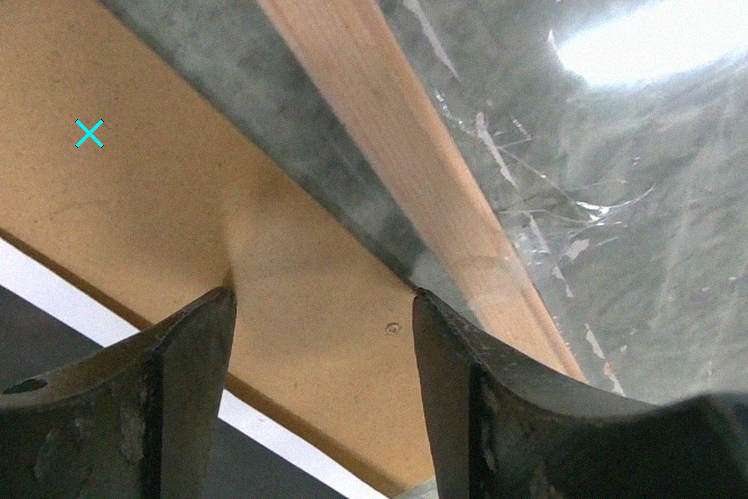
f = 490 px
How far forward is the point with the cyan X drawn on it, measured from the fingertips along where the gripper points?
0.017 m.
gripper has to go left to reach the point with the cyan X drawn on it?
Yep.
